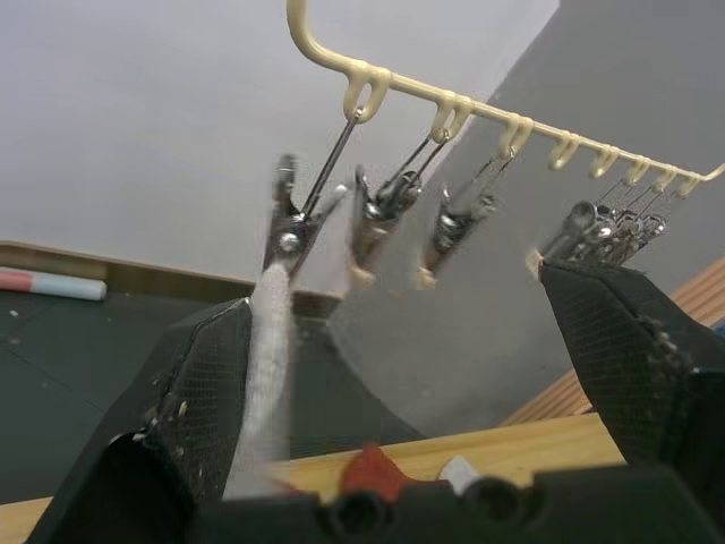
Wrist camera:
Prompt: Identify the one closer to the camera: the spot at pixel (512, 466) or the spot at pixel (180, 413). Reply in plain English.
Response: I'd say the spot at pixel (180, 413).

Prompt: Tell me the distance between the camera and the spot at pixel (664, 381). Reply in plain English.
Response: About 2.5 inches from the camera.

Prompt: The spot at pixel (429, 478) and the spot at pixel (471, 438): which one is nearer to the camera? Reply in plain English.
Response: The spot at pixel (429, 478) sits closer.

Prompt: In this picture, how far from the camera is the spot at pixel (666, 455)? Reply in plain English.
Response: Approximately 2.6 inches.

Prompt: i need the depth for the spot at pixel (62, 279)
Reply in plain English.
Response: I'd say 38.1 inches.

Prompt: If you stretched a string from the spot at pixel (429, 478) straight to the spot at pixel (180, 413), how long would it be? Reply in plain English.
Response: approx 13.5 inches

